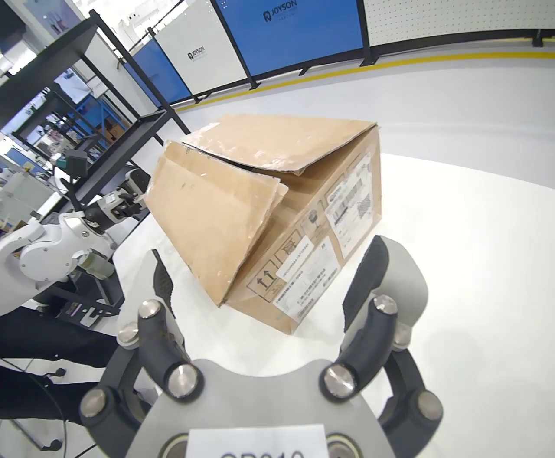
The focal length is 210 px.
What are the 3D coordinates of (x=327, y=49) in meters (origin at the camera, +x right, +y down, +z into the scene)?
(0.590, -1.789, 1.961)

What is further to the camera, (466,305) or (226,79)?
(226,79)

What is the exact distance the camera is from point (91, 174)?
80.8 cm

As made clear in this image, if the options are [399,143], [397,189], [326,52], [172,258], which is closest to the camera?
[397,189]

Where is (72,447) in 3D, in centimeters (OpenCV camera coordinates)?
(-103.9, 115.6, 97.4)

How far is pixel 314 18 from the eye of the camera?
1.780 m

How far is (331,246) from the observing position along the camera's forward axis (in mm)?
264

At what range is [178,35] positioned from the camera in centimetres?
258.6

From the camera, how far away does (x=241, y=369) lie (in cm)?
30.6

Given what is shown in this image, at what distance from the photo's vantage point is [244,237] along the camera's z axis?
17.9 cm

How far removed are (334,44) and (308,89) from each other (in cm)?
46.2

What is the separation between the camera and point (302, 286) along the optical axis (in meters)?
0.262

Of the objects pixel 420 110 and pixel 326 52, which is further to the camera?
pixel 326 52

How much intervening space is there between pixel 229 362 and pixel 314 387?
310 mm

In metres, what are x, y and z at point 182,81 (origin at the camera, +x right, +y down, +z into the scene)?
(-1.374, -2.368, 3.235)

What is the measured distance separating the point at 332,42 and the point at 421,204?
7.824ft

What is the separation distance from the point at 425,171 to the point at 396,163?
50mm

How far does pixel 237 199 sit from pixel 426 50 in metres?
2.401

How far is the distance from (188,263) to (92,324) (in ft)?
5.097

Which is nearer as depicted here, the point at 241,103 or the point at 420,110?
the point at 420,110

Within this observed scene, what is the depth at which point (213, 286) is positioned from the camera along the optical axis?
0.620 ft

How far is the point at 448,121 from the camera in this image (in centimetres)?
111.2

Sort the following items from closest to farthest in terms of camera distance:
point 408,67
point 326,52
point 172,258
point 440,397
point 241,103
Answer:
point 440,397 → point 172,258 → point 408,67 → point 326,52 → point 241,103
